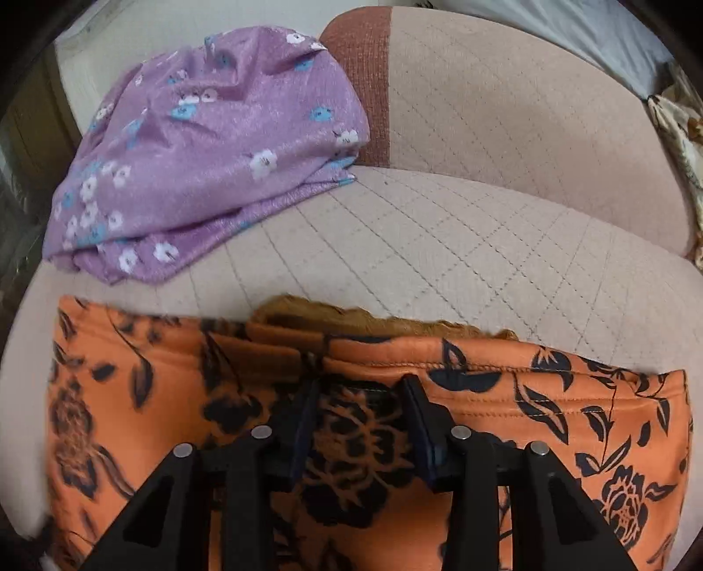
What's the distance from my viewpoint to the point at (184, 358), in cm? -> 12.6 cm or so.
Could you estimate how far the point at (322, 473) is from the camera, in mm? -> Looks like 92 mm.
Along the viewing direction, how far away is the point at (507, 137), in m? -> The point at (507, 137) sits about 0.228 m away.
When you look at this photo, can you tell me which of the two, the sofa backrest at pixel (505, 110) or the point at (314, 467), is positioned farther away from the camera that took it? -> Farther: the sofa backrest at pixel (505, 110)
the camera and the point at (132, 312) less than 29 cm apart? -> Yes.
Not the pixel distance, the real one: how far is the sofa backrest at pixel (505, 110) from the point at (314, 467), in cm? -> It's about 35.5 cm.
